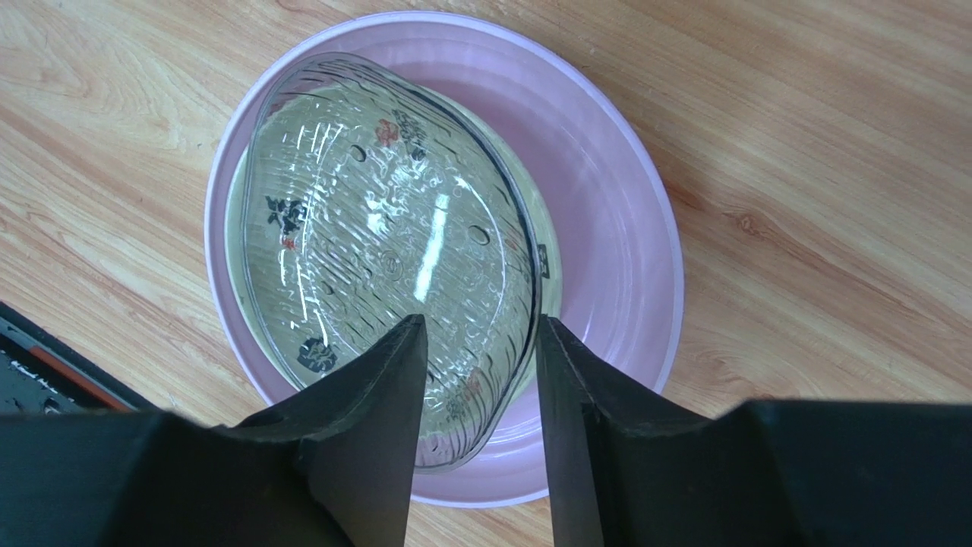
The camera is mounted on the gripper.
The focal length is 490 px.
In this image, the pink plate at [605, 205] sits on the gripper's right.
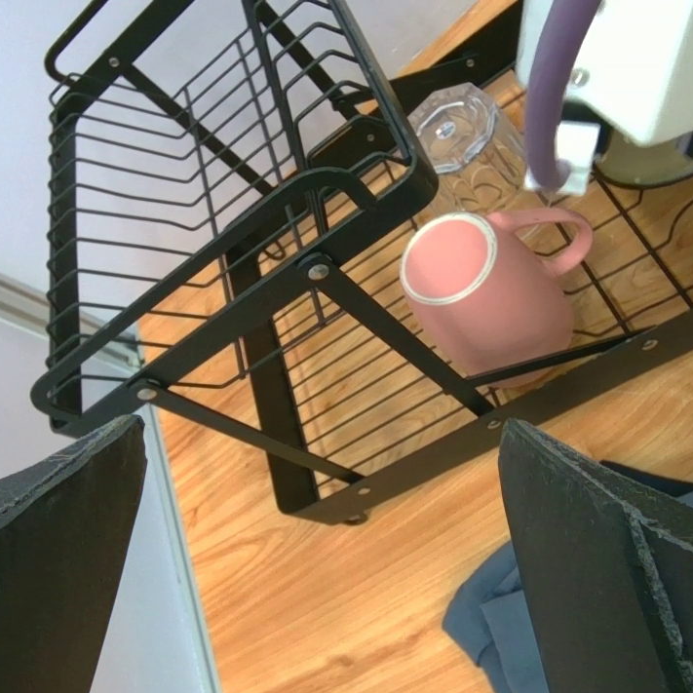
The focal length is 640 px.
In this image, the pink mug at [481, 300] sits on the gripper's right.
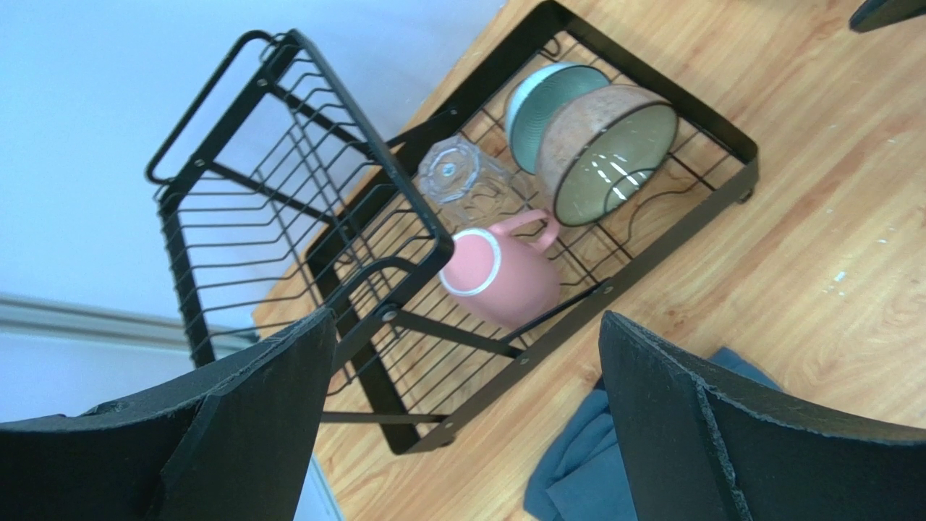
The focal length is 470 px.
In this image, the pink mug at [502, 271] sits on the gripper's right.
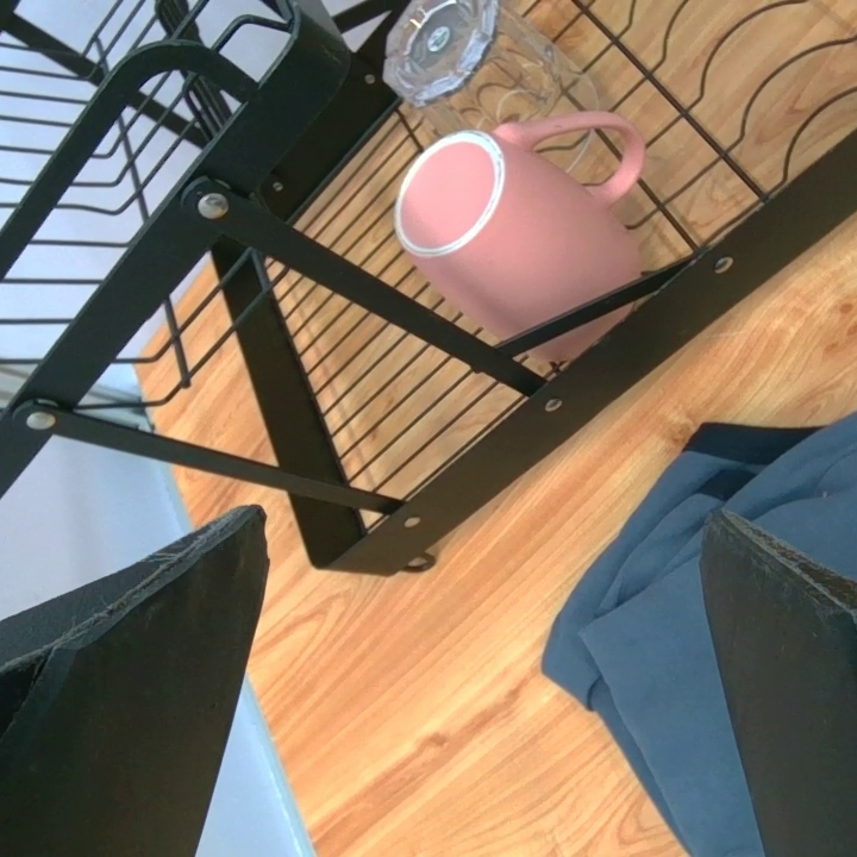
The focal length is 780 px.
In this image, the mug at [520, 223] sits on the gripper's right.
